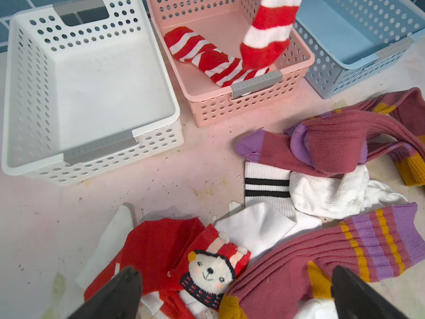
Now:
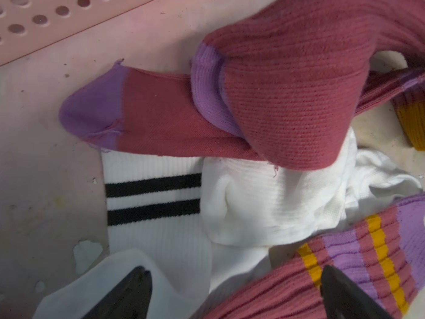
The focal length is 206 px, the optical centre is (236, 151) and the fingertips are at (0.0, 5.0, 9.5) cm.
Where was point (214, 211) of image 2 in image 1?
[298, 194]
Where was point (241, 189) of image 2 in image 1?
[310, 187]
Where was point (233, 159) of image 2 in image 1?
[305, 174]
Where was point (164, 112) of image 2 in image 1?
[278, 149]
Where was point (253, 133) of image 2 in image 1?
[319, 158]
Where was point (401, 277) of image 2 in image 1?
[398, 247]
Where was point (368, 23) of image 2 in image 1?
[362, 123]
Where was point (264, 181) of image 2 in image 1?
[320, 187]
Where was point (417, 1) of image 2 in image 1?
[381, 117]
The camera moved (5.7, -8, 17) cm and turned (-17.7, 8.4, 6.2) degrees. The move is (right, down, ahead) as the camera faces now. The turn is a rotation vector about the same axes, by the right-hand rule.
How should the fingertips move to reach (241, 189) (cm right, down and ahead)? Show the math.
In image 1: (310, 187)
Lens distortion: small
Without the rotation = (310, 187) rotated by (17.7, -8.4, -6.2) degrees = (277, 116)
Parallax in y = 116 - 189 = -73 px
Pixels from centre = 116 - 151 = -35 px
Depth = (focal length * move down - pixels from centre * move ahead) / parallax = (206 * (-8) - (-35) * 17) / (-73) = (-1648 - (-595)) / (-73) = -1053 / (-73) = 14.4 cm
Right of the camera ≈ 0.3 cm
Down from the camera ≈ 2.5 cm
From the fingertips = (right, down, depth) - fingertips = (0.3, 2.5, 14.4) - (0.0, 5.0, 9.5) = (0.3, -2.5, 4.9) cm
Would the fingertips close on that exact spot? no
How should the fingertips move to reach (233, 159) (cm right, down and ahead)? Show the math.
In image 1: (305, 174)
Lens distortion: small
Without the rotation = (305, 174) rotated by (17.7, -8.4, -6.2) degrees = (272, 104)
Parallax in y = 104 - 159 = -55 px
Pixels from centre = 104 - 151 = -47 px
Depth = (focal length * move down - pixels from centre * move ahead) / parallax = (206 * (-8) - (-47) * 17) / (-55) = (-1648 - (-799)) / (-55) = -849 / (-55) = 15.4 cm
Right of the camera = (x - centre x) * depth / focal length = (233 - 236) * 15.4 / 206 = -0.2 cm
Down from the camera = (y - centre y) * depth / focal length = (159 - 151) * 15.4 / 206 = 0.6 cm
From the fingertips = (right, down, depth) - fingertips = (-0.2, 0.6, 15.4) - (0.0, 5.0, 9.5) = (-0.2, -4.4, 5.9) cm
Would the fingertips close on that exact spot? no
